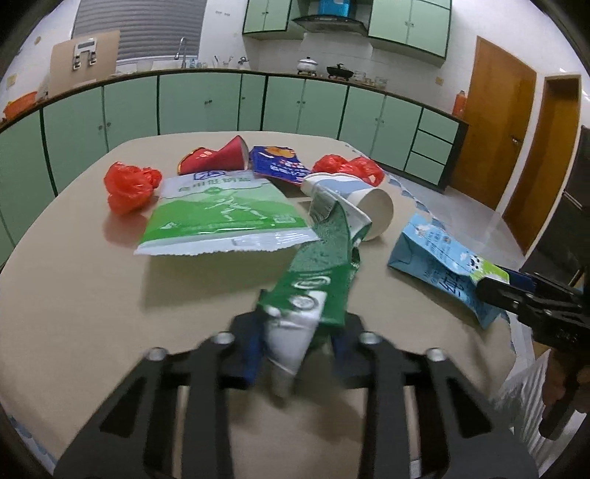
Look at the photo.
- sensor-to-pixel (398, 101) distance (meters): 1.68
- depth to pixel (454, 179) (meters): 2.24
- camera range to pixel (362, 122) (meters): 1.96
